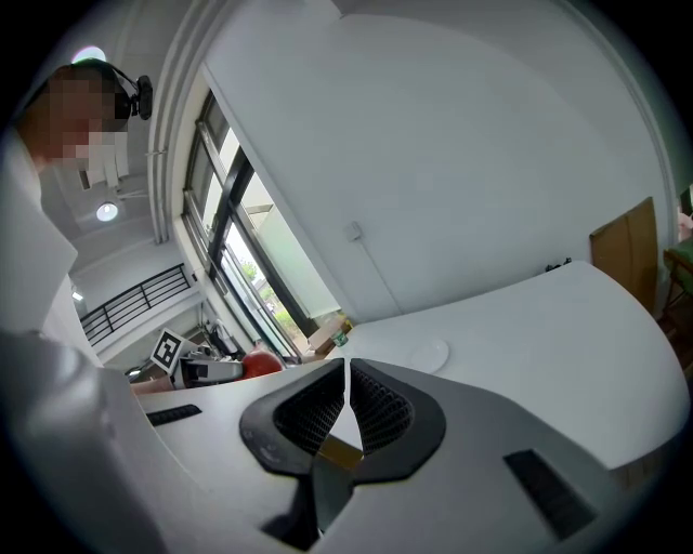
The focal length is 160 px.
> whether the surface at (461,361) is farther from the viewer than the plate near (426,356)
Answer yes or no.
No
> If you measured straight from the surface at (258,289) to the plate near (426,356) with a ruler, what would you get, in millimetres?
2213 millimetres
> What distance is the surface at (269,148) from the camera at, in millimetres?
834 millimetres
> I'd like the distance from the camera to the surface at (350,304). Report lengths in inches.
39.9 inches
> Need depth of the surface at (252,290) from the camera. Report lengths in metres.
2.135 metres
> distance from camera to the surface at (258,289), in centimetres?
209.4 centimetres
